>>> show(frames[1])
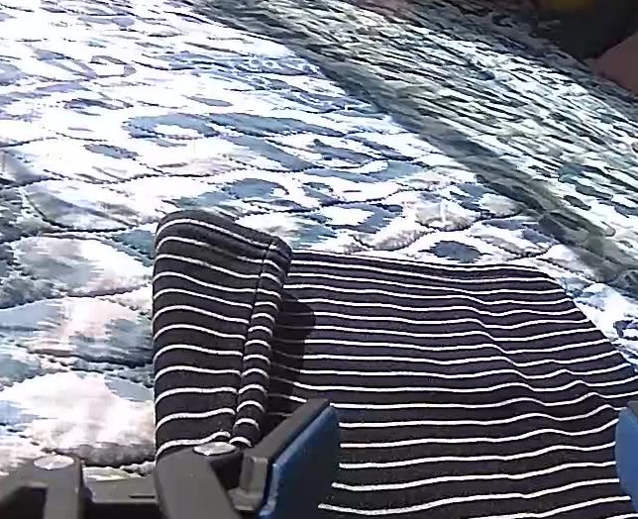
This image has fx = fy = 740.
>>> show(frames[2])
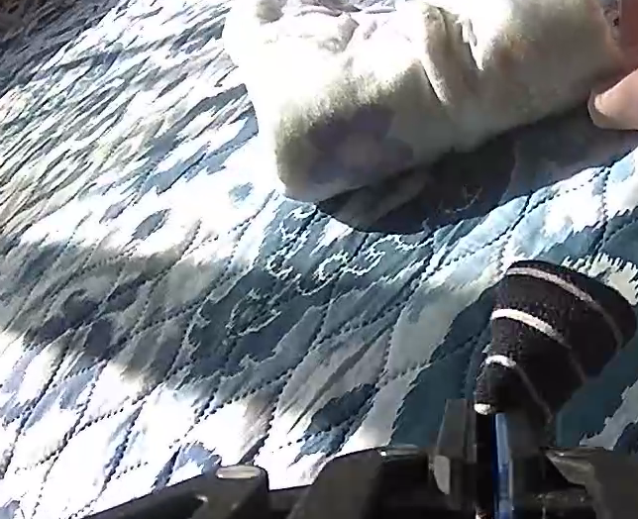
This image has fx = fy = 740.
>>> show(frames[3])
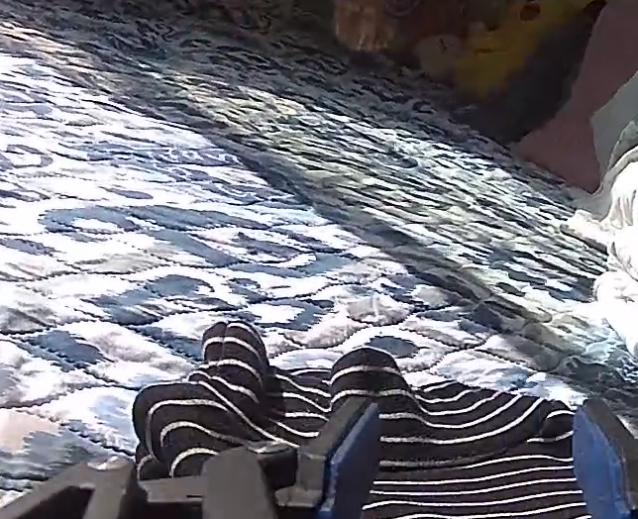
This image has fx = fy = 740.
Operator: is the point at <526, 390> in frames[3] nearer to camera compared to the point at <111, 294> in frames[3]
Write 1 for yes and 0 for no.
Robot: 0
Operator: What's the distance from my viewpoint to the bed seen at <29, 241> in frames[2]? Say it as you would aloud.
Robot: Fifty-eight centimetres
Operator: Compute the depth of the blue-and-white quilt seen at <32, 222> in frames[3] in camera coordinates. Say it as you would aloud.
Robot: Forty-one centimetres
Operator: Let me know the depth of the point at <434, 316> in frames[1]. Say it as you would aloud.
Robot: Thirty-seven centimetres
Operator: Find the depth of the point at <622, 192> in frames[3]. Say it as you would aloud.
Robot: One hundred six centimetres
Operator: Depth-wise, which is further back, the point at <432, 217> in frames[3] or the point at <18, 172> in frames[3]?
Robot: The point at <432, 217> in frames[3]
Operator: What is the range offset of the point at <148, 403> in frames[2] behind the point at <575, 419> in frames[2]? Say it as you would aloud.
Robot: Twelve centimetres
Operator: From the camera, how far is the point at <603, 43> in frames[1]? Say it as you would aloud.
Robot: One hundred fifty-one centimetres
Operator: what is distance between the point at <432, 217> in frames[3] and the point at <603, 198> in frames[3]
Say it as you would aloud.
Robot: Fifty centimetres
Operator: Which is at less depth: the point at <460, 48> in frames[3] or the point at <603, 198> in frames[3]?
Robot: The point at <603, 198> in frames[3]
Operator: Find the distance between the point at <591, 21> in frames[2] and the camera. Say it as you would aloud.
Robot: Thirty-six centimetres
